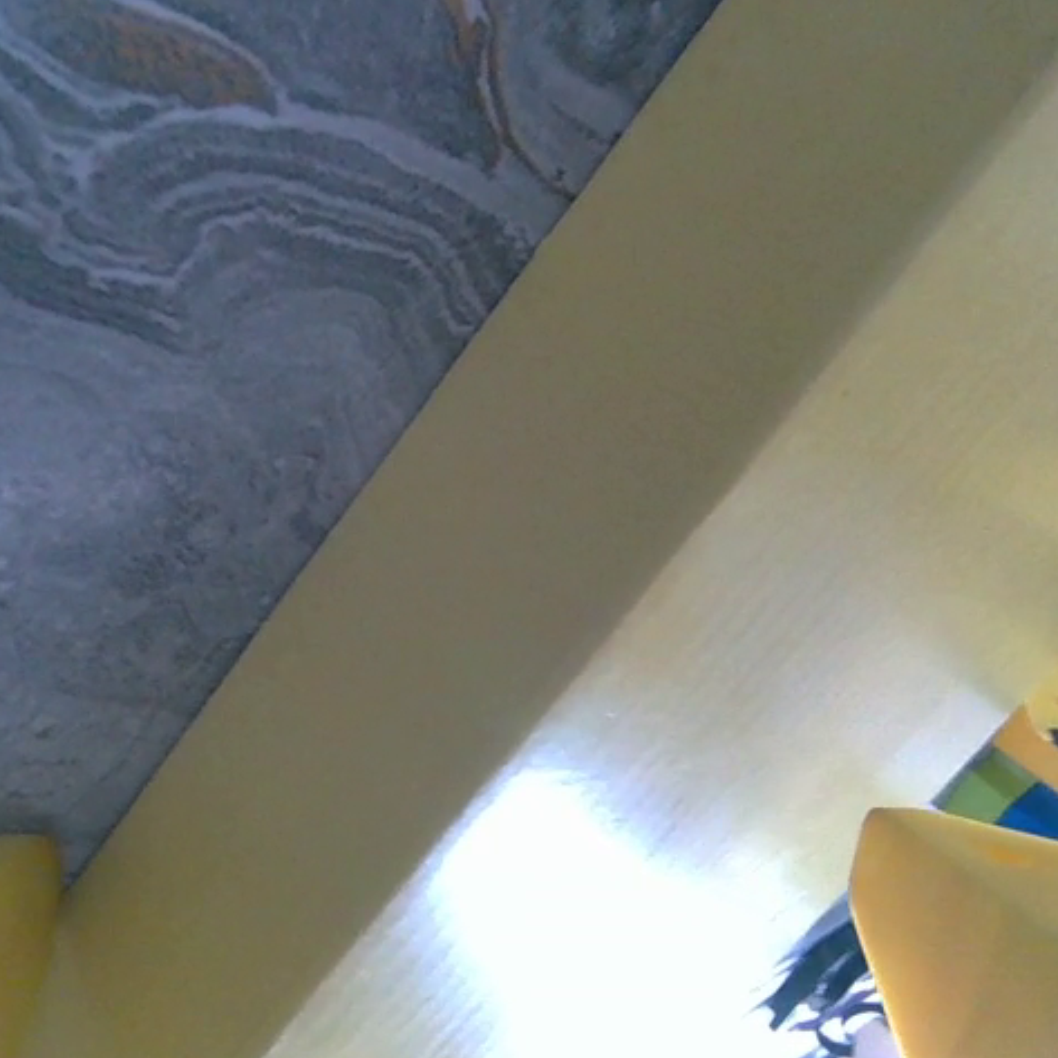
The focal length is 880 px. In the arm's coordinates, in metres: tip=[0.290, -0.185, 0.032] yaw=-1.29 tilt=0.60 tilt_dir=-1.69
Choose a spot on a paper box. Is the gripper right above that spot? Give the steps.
Paper box: at (643, 667)
Where the gripper would land: (441, 864)
Offset right in the picture ≈ 0.013 m
Offset up in the picture ≈ 0.032 m
Picture right, in the arm's axes = (cos(yaw), sin(yaw)) = (cos(-1.29), sin(-1.29)) = (0.277, -0.961)
Picture up, in the arm's axes = (-sin(yaw), cos(yaw)) = (0.961, 0.277)
Move = offset right × picture right + offset up × picture up = 0.013 × (0.277, -0.961) + 0.032 × (0.961, 0.277) = (0.034, -0.004) m
Goal = tip + move = (0.290, -0.185) + (0.034, -0.004) = (0.324, -0.189) m
Distance to move = √(0.034² + (-0.004)²) = 0.034 m
Lined up (within 0.02 m)? 0.034 ≥ 0.02, so no
